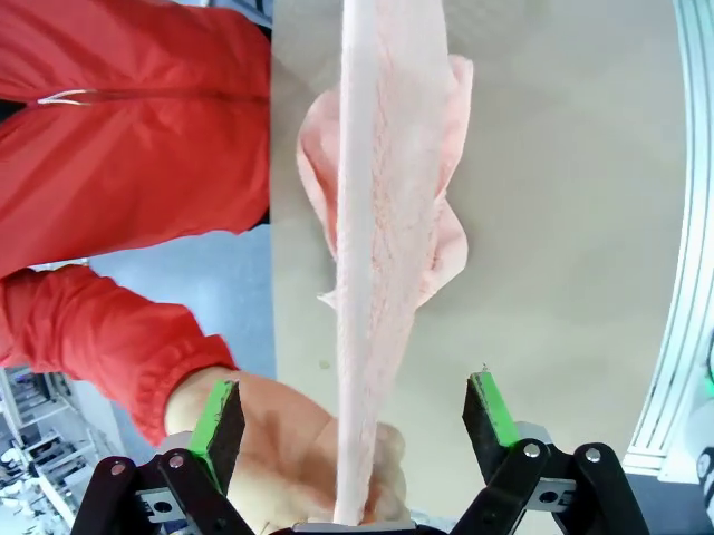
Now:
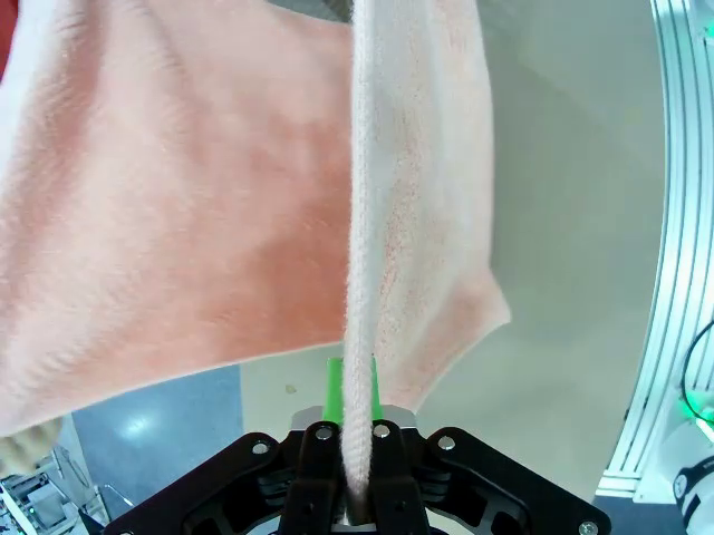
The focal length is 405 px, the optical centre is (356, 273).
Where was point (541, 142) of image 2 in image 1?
[565, 120]
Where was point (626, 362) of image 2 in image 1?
[650, 339]
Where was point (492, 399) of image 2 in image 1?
[520, 374]
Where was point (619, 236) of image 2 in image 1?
[643, 214]
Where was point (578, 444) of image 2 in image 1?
[603, 419]
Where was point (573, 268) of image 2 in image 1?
[598, 245]
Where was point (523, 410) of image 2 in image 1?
[550, 385]
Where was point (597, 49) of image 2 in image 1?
[617, 27]
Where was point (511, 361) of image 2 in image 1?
[538, 337]
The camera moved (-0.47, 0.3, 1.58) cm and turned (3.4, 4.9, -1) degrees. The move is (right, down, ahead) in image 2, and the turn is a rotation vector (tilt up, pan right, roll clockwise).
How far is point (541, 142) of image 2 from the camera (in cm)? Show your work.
Same point in image 1: (565, 120)
Lens distortion: too large to triangulate
Estimated depth: about 43.2 cm
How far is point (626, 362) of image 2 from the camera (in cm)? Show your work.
Same point in image 1: (650, 339)
Lens distortion: too large to triangulate
Estimated depth: about 42.5 cm
